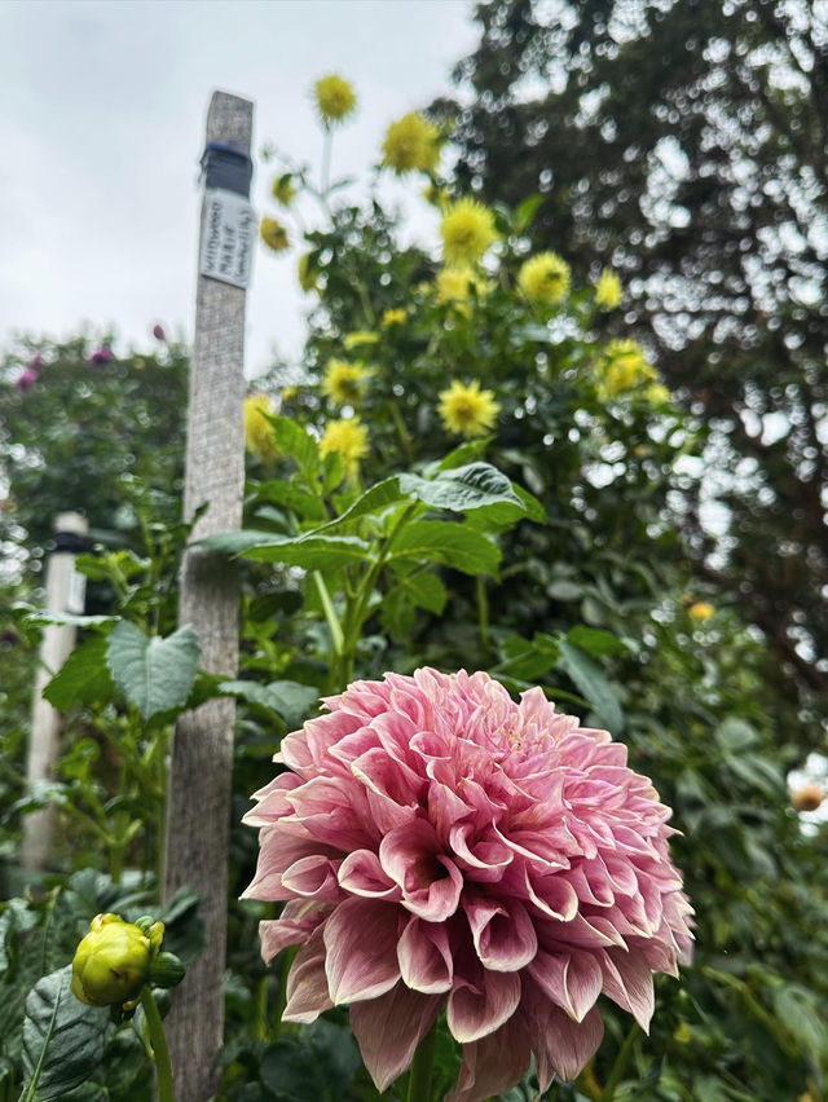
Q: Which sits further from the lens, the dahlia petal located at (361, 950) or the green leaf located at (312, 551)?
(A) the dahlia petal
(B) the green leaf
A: B
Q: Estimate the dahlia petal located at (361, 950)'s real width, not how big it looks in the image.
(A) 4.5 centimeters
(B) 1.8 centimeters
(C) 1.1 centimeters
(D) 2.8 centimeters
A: D
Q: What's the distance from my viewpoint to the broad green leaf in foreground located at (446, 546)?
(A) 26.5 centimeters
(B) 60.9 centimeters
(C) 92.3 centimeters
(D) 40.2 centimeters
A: B
